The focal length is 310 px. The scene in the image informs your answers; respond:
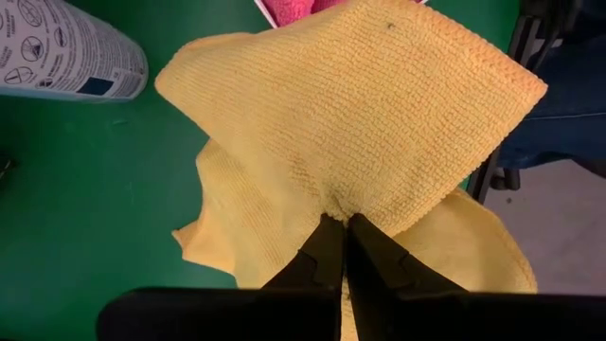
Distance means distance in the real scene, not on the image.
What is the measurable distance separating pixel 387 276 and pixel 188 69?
12.4 cm

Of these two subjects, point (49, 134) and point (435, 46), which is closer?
point (435, 46)

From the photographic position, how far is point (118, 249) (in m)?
0.28

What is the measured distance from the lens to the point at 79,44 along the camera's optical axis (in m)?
0.17

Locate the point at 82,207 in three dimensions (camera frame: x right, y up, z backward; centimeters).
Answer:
(-19.8, -3.1, -27.0)

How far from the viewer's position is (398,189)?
0.367 feet

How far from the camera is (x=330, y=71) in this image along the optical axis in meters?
0.12

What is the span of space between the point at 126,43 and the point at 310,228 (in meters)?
0.20

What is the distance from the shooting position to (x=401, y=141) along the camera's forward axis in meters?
0.11

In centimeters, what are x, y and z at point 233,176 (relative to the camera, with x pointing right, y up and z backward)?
(-3.7, -0.2, -15.7)

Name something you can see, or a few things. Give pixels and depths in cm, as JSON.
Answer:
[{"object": "yellow microfiber towel", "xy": [360, 123], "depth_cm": 11.4}]

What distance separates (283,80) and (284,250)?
7.5 cm

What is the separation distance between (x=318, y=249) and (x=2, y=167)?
31.7 centimetres

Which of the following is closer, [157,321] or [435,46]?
[157,321]

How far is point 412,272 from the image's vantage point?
0.06 m

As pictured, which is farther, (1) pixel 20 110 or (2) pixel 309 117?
(1) pixel 20 110

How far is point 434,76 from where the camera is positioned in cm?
10.8

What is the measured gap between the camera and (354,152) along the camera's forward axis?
0.376 feet
